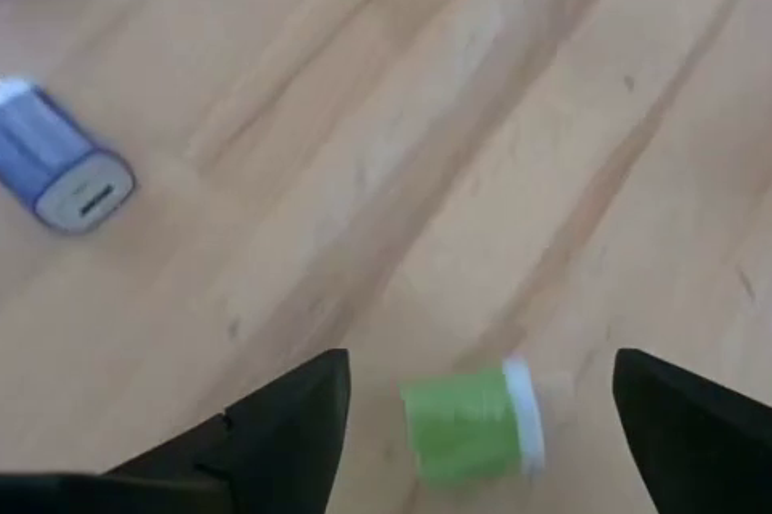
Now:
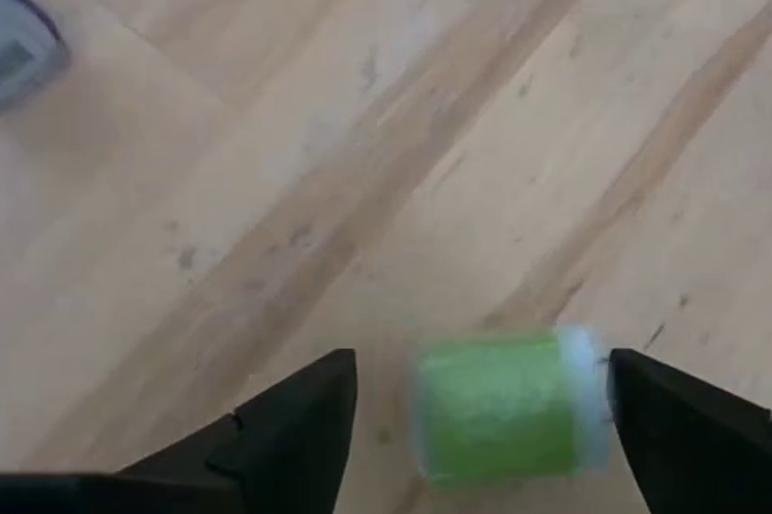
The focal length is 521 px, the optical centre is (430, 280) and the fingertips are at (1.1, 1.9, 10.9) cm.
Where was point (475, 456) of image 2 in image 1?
[453, 461]
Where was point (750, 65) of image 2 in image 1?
[645, 150]
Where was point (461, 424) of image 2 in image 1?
[439, 436]
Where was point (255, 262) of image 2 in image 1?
[284, 328]
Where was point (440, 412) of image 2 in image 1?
[424, 427]
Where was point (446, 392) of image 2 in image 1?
[430, 416]
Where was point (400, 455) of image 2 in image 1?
[401, 468]
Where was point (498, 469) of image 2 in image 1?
[470, 469]
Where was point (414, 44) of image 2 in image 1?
[392, 157]
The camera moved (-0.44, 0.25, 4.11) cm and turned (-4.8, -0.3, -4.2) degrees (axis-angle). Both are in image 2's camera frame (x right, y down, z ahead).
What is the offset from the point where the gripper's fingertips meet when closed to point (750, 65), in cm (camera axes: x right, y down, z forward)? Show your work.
In image 1: (645, 150)
Lens distortion: small
Corrected for the turn = (645, 150) rotated by (4.8, 0.3, 4.2) degrees = (664, 119)
Shift in x = 664 - 750 = -86 px
Pixels from centre = 664 - 430 = 234 px
Depth = (focal length * move right - pixels from centre * move ahead) / shift = (521 * (-0.44) - 234 * 4.11) / (-86) = (-229.24 - 961.74) / (-86) = -1190.98 / (-86) = 13.8 cm
Right of the camera: about 8.6 cm
Down from the camera: about -5.8 cm
Offset = (right, down, depth) - fingertips = (8.6, -5.8, 13.8) - (1.1, 1.9, 10.9) = (7.5, -7.7, 2.9) cm
Is that point where the fingertips would close? no
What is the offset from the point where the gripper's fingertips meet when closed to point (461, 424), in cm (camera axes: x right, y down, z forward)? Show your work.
In image 1: (439, 436)
Lens distortion: small
Corrected for the turn = (439, 436) rotated by (4.8, 0.3, 4.2) degrees = (432, 390)
Shift in y = 390 - 424 = -34 px
Pixels from centre = 390 - 280 = 110 px
Depth = (focal length * move down - pixels from centre * move ahead) / shift = (521 * 0.25 - 110 * 4.11) / (-34) = (130.25 - 452.1) / (-34) = -321.85 / (-34) = 9.5 cm
Right of the camera = (x - centre x) * depth / focal length = (461 - 430) * 9.5 / 521 = 0.6 cm
Down from the camera = (y - centre y) * depth / focal length = (424 - 280) * 9.5 / 521 = 2.6 cm
Offset = (right, down, depth) - fingertips = (0.6, 2.6, 9.5) - (1.1, 1.9, 10.9) = (-0.5, 0.7, -1.4) cm
Is that point where the fingertips would close? yes
